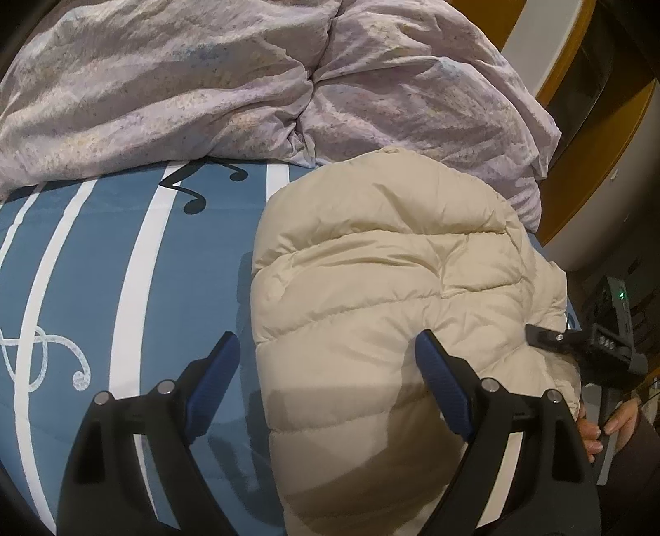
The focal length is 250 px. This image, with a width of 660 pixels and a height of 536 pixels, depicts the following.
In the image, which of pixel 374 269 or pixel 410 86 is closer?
pixel 374 269

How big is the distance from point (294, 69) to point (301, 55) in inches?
0.98

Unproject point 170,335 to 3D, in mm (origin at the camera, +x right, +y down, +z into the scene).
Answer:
(-116, 48, 156)

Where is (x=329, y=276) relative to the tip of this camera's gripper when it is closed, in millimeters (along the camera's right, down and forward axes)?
(1, -31, 2)

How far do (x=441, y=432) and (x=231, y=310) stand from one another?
16.4 centimetres

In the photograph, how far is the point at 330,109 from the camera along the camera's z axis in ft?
0.925

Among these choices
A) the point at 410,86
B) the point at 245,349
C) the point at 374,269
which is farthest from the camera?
the point at 410,86

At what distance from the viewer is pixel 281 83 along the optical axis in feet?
0.795

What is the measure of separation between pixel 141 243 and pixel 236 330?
5.01 inches

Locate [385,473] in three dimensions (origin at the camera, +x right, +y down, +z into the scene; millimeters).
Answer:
(24, 88, 81)

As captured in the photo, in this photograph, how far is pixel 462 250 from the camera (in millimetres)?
156

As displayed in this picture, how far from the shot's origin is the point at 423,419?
9.3 cm

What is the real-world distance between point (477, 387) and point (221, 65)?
345 millimetres

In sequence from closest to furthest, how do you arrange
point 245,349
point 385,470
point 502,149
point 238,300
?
point 385,470 → point 245,349 → point 238,300 → point 502,149

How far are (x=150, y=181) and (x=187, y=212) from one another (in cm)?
8.2

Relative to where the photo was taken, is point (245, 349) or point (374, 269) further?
point (245, 349)

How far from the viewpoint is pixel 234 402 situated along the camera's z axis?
145mm

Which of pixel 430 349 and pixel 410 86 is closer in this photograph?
pixel 430 349

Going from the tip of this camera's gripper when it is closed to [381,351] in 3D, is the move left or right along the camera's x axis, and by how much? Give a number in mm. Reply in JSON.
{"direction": "right", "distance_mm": 24}

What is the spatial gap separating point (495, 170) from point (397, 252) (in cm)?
33.4

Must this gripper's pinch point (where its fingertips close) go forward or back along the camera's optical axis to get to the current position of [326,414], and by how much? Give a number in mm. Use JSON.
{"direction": "back", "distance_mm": 35}

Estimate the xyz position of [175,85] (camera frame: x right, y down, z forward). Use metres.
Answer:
(-0.176, -0.212, 0.192)

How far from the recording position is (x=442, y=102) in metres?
0.257

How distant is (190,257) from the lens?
0.649 ft

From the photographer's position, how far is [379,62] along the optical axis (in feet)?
0.742

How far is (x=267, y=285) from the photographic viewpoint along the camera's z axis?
0.141 m

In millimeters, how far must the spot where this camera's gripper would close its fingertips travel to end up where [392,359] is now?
38
